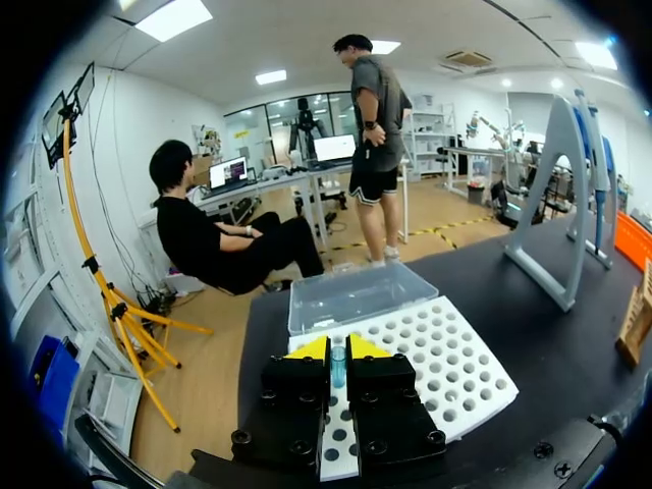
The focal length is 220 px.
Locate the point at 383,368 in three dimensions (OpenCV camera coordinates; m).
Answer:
(0.019, 0.046, 0.078)

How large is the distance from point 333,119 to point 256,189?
4654mm

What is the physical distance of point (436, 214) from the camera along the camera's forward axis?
2.417 metres

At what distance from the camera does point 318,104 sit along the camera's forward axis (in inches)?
180.34

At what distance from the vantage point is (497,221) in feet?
6.779

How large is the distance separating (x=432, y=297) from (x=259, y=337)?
19.3 cm

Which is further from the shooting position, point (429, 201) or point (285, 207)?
point (285, 207)

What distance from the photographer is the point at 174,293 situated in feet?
5.291

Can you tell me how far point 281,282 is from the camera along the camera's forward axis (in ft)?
5.240

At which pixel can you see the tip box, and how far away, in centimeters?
[427, 356], 12.0 centimeters

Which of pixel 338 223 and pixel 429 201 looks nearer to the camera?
pixel 338 223

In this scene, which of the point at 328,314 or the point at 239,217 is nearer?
the point at 328,314

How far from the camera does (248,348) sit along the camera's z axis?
217 mm

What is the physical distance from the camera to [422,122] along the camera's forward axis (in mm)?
3768

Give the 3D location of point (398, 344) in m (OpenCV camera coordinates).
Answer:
(0.042, 0.061, 0.133)

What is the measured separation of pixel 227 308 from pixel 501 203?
7.480 feet

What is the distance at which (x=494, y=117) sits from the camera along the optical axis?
3.689m

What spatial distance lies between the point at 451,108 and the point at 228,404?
5.896m
